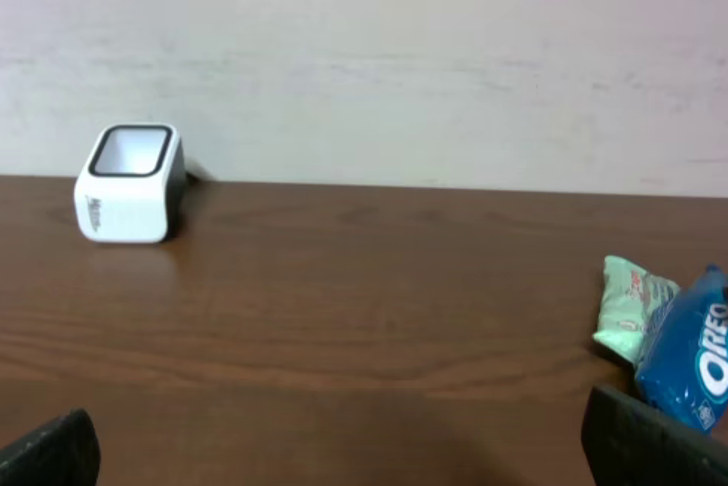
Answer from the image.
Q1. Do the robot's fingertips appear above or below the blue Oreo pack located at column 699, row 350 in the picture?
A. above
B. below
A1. B

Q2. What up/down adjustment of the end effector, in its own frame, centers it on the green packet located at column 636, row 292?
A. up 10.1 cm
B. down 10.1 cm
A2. B

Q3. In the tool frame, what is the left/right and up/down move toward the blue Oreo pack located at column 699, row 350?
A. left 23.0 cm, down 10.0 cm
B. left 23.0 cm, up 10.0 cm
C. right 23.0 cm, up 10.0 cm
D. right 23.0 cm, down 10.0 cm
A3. D

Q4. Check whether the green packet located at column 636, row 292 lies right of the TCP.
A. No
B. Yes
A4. B

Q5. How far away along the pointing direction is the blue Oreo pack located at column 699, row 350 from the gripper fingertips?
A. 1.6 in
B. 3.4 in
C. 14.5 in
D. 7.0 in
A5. D

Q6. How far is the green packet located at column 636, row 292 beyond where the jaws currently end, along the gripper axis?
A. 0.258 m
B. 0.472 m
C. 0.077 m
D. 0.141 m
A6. A

